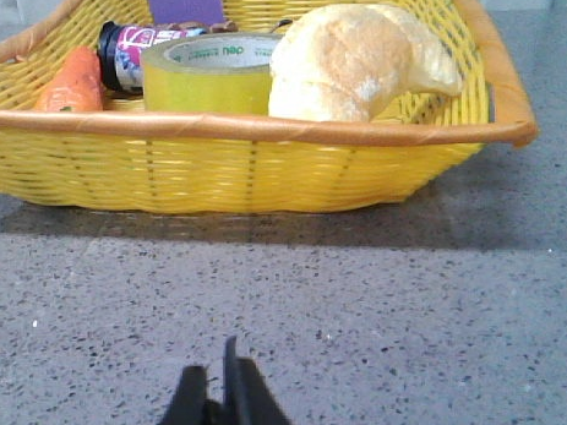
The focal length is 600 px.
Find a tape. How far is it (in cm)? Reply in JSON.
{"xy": [207, 75], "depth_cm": 32.2}
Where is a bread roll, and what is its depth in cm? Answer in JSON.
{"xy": [360, 63], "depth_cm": 27.9}
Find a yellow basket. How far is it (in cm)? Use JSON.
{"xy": [189, 168], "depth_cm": 27.9}
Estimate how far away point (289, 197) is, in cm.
29.4
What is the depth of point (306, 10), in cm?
56.6
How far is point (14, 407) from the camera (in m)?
0.20
